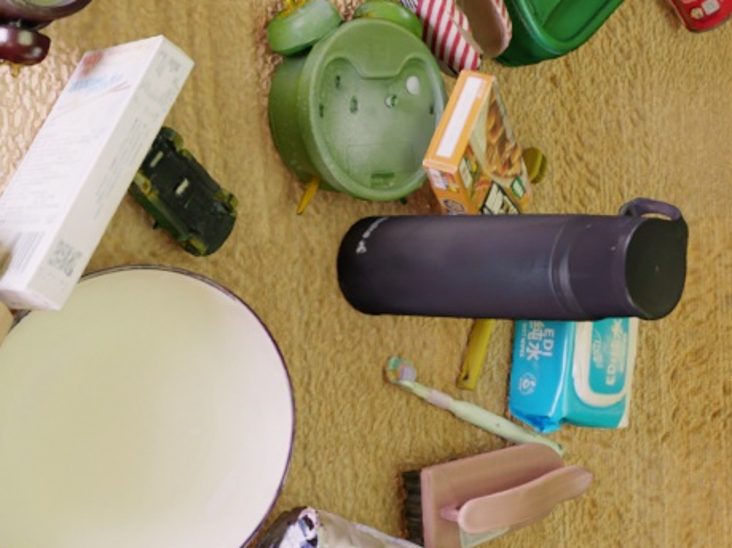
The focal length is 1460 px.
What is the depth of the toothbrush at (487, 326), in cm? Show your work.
Edges: (537, 149), (466, 391)
Real size across the view: about 18.5 cm
Apparent size = sqrt((537 - 466)^2 + (391 - 149)^2) = 252 px
Distance = focal length * real size / apparent size = 1460 * 18.5 / 252 = 107.2 cm
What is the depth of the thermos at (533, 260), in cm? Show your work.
Edges: (336, 260), (686, 260)
Real size across the view: about 21.9 cm
Apparent size = 686 - 336 = 350 px
Distance = focal length * real size / apparent size = 1460 * 21.9 / 350 = 91.4 cm
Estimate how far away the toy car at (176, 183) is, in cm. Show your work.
Edges: (145, 155), (224, 243)
Real size across the view: about 6.9 cm
Apparent size = sqrt((224 - 145)^2 + (243 - 155)^2) = 118 px
Distance = focal length * real size / apparent size = 1460 * 6.9 / 118 = 85.4 cm
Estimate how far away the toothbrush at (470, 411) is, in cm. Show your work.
Edges: (387, 359), (563, 455)
Real size across the view: about 14.4 cm
Apparent size = sqrt((563 - 387)^2 + (455 - 359)^2) = 200 px
Distance = focal length * real size / apparent size = 1460 * 14.4 / 200 = 105.1 cm
